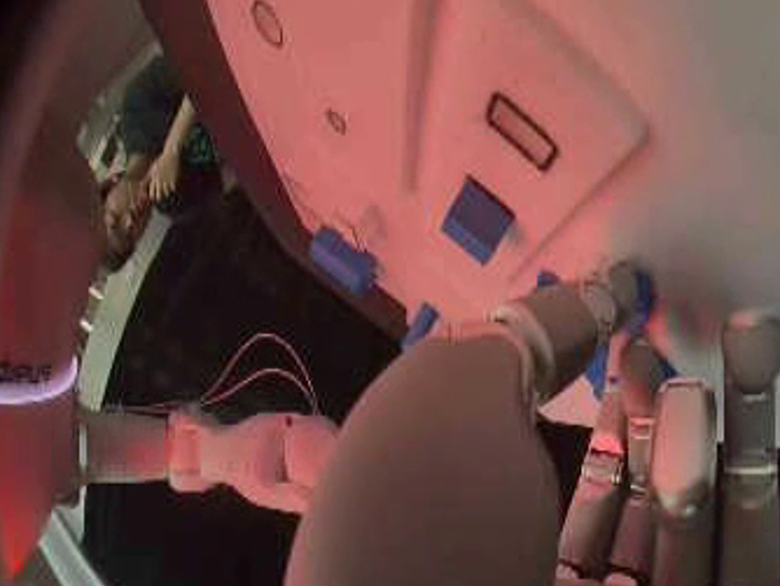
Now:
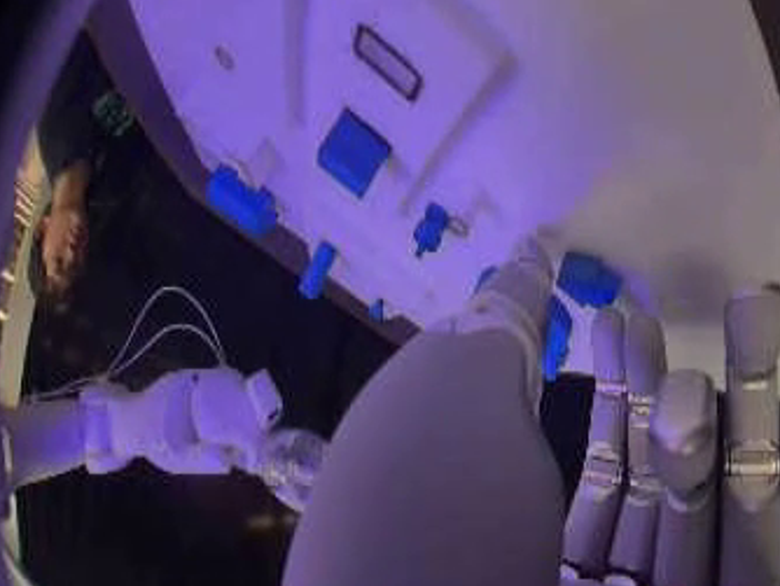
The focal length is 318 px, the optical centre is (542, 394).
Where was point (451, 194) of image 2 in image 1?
[571, 264]
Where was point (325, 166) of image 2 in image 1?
[449, 233]
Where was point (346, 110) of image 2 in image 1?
[469, 179]
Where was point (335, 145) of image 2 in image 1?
[460, 213]
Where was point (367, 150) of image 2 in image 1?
[493, 219]
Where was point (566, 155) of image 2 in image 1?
[696, 226]
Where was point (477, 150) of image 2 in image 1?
[603, 221]
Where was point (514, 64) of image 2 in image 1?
[650, 137]
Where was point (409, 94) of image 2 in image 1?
[542, 164]
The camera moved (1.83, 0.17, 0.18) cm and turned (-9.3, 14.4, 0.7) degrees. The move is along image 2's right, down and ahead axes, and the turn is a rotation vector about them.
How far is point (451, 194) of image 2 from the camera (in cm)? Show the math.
Same point in image 1: (571, 264)
Lens distortion: too large to triangulate
Depth ≈ 12.5 cm
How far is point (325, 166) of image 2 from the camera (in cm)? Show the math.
Same point in image 1: (449, 233)
Lens distortion: too large to triangulate
Depth ≈ 9.0 cm
